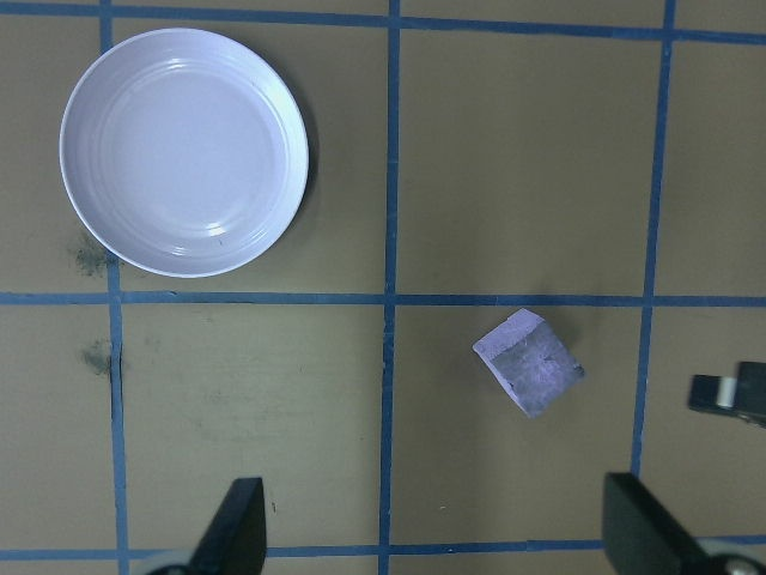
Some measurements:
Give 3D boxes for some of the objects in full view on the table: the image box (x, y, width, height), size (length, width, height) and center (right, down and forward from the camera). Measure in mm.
purple cube: [473, 309, 112, 109], [68, 60, 60], [121, 61, 479] mm
white plate: [60, 29, 248, 248], [193, 190, 23], [-162, -109, 463] mm

